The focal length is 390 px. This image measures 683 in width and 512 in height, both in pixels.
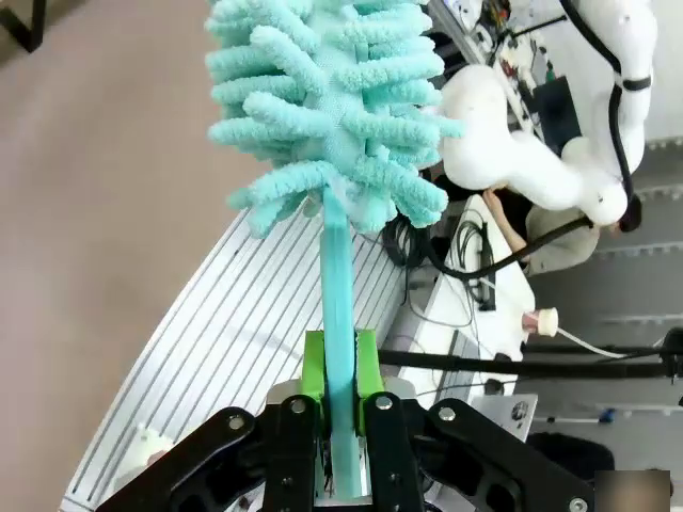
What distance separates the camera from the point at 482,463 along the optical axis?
87 mm

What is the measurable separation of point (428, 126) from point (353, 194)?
3.2 cm

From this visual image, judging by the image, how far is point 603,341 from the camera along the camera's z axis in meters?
2.137

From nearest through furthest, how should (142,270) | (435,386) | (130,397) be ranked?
(142,270)
(130,397)
(435,386)

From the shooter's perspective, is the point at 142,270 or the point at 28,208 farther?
the point at 142,270

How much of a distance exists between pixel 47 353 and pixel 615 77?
0.890 metres

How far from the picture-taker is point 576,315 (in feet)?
7.875

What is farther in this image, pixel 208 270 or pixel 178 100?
pixel 208 270

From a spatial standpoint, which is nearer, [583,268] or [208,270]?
[208,270]

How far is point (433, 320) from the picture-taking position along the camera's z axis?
2.981 ft

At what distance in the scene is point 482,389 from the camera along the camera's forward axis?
41.70 inches

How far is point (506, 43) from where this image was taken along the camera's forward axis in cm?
163.0

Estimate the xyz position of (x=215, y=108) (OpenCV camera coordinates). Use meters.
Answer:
(-0.191, -0.231, 0.532)

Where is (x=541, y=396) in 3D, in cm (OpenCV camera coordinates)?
(133.6, 90.1, 225.6)

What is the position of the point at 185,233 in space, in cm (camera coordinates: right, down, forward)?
(-21.3, -3.9, 49.6)

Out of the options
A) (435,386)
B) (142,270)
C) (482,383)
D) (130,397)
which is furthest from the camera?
(482,383)

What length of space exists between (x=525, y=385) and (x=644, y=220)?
1.632m

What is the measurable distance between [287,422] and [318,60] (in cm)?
10.9

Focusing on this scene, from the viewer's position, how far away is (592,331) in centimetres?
224.2

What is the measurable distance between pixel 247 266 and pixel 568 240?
5.343 feet

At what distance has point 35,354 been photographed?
348 mm

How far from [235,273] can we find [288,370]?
0.733 ft

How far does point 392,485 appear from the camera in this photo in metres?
0.079
